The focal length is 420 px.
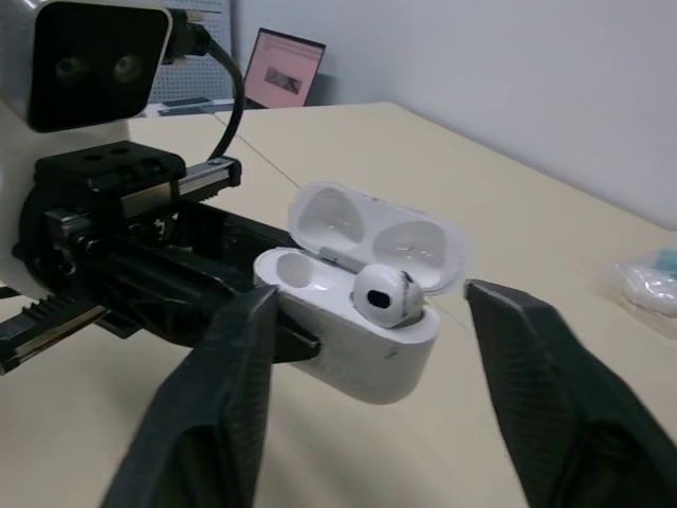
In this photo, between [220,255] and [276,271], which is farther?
[220,255]

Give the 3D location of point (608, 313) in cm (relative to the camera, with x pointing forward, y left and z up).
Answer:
(36.3, -24.1, -5.1)

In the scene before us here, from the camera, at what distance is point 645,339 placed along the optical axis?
343 mm

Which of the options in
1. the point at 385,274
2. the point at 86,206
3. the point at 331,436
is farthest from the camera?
the point at 331,436

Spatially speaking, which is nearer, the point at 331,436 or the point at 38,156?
the point at 38,156

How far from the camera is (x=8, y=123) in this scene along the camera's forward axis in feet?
0.387

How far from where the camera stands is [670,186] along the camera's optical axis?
52.1 centimetres

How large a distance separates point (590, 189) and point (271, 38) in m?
0.822

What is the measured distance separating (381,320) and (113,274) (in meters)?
0.077

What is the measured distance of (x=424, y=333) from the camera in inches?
3.80

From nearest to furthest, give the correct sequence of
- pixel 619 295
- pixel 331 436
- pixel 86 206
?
pixel 86 206, pixel 331 436, pixel 619 295

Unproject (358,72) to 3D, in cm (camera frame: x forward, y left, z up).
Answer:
(89.7, -4.2, 40.4)

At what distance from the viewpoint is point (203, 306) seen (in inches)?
3.99

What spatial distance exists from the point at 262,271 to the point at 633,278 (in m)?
0.400

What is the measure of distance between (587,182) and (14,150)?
669 mm

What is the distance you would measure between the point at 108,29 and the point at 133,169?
1.56 inches

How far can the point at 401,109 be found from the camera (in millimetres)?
823

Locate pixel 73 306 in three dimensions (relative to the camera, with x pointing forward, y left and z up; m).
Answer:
(0.124, 0.081, -0.015)

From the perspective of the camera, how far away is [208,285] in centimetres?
10.7

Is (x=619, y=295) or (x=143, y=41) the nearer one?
(x=143, y=41)

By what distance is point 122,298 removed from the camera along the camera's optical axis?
0.118 metres

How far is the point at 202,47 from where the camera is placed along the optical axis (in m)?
0.159

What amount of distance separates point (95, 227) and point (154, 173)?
0.026 meters
